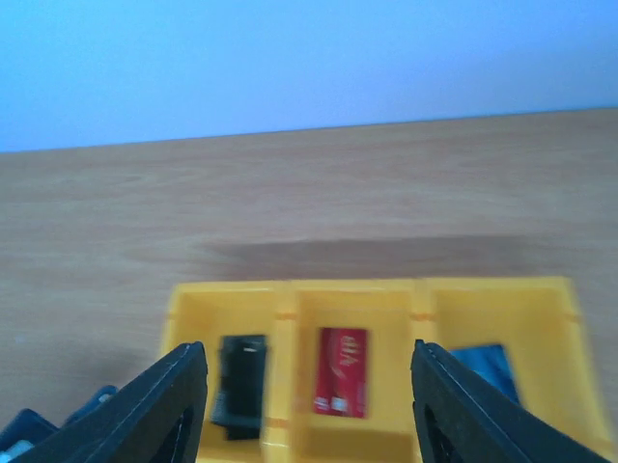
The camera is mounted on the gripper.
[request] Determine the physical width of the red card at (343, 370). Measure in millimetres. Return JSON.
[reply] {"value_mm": 50}
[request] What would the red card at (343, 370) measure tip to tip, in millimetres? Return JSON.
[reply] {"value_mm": 84}
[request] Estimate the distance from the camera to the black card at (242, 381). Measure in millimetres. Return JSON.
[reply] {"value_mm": 401}
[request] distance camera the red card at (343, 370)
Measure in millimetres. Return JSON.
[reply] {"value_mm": 384}
